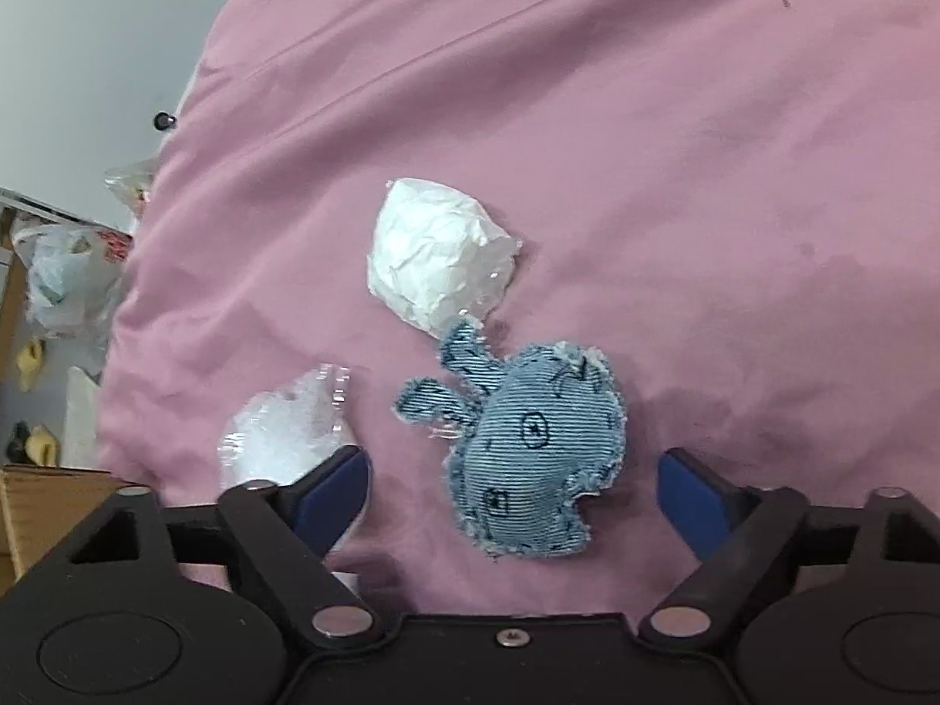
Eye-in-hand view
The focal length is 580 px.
Measured from the camera, the denim animal toy at pixel (536, 450) is 0.140 meters away.
Taking depth into account, the denim animal toy at pixel (536, 450) and the white crumpled wad at pixel (439, 264) are 0.059 meters apart.
The camera is separated from the white crumpled wad at pixel (439, 264) by 0.162 meters.
Width-wise, the white crumpled wad at pixel (439, 264) comes in at 0.045 meters.
